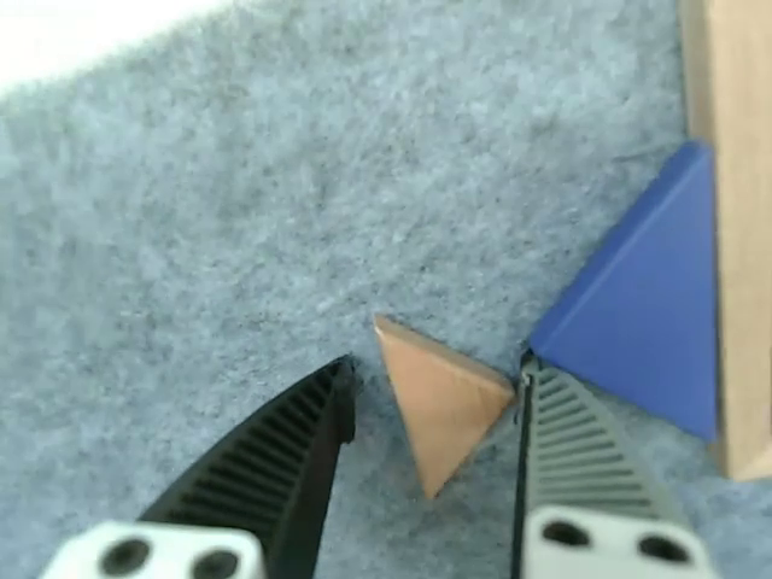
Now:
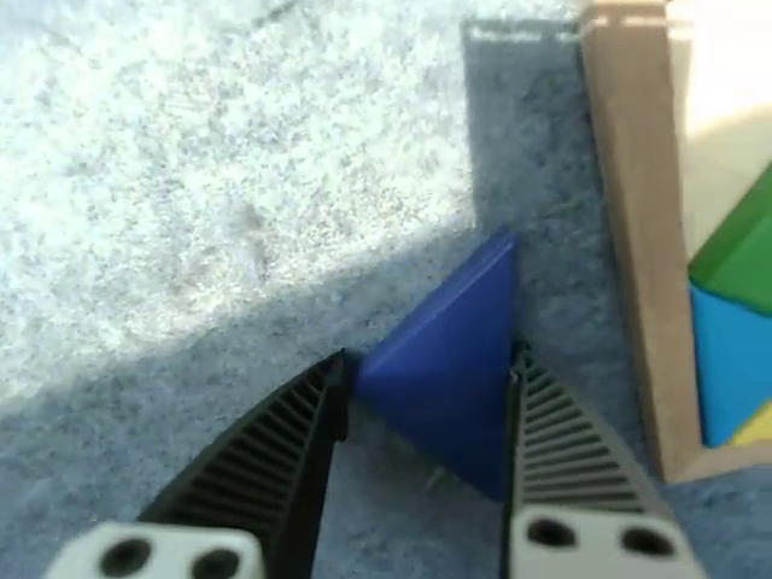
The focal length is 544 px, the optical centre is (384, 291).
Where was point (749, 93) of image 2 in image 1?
out of view
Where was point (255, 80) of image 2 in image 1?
out of view
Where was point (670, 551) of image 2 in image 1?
on the gripper
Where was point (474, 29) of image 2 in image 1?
out of view
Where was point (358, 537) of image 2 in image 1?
[390, 525]
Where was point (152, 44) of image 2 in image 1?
out of view
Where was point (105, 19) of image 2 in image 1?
out of view
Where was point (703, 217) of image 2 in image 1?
out of view
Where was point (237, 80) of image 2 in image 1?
out of view
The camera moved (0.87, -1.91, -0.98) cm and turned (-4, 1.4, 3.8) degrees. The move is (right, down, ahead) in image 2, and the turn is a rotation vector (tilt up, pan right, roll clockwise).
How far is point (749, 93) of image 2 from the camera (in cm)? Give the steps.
Same point in image 1: out of view, so can't triangulate
Estimated depth ≈ 9.3 cm
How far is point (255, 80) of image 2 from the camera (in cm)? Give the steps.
Same point in image 1: out of view, so can't triangulate
Estimated depth ≈ 9.1 cm
